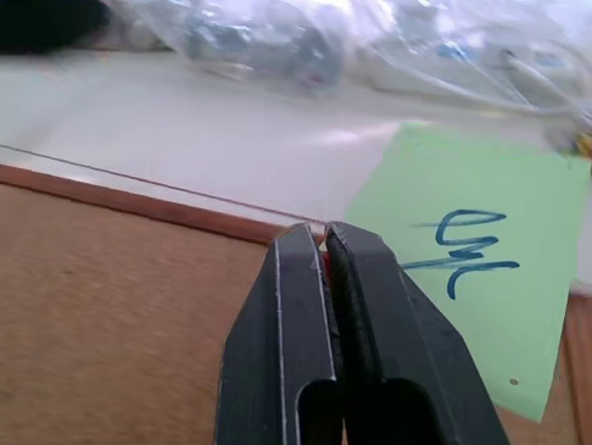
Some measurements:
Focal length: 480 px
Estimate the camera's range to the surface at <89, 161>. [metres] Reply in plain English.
Along the camera's viewing axis, the surface at <89, 161> is 0.360 metres out.

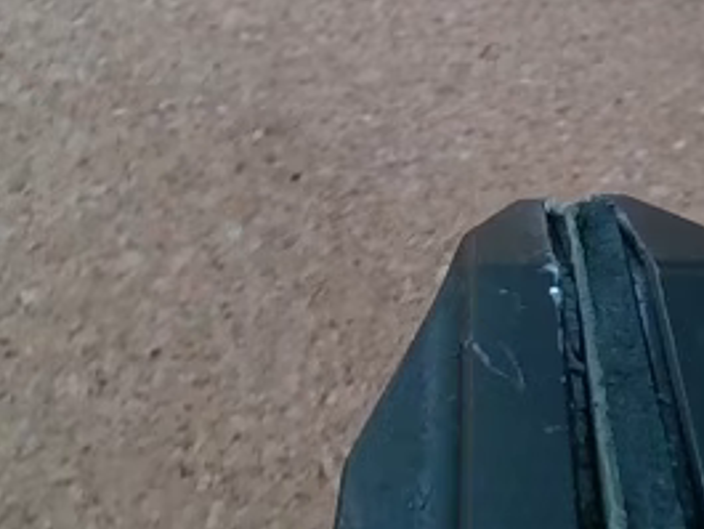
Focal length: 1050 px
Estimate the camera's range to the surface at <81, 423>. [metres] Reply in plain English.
Along the camera's viewing axis, the surface at <81, 423> is 0.150 metres out.

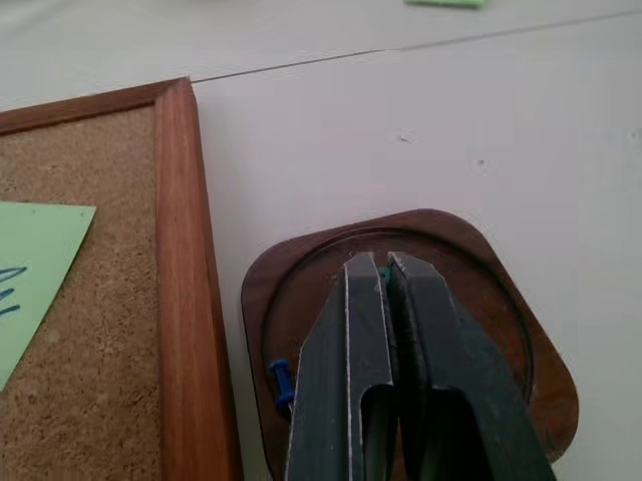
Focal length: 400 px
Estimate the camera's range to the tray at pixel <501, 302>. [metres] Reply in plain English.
Along the camera's viewing axis, the tray at pixel <501, 302> is 0.130 metres out.

